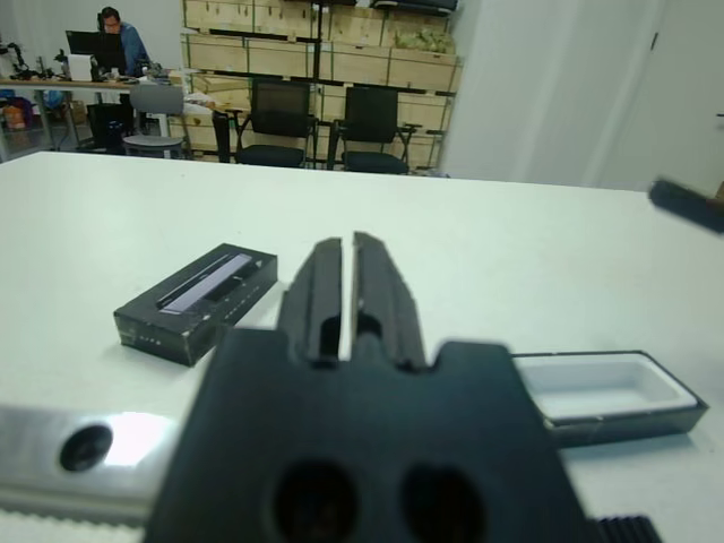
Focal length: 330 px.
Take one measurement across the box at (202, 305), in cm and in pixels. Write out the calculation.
Actual size ~ 11.6 cm
Edge pixels: (138, 348), (276, 258)
Apparent size = sqrt((276 - 138)**2 + (348 - 258)**2) = 165 px
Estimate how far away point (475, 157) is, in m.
2.159
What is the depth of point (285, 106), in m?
1.962
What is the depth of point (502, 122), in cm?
204.5
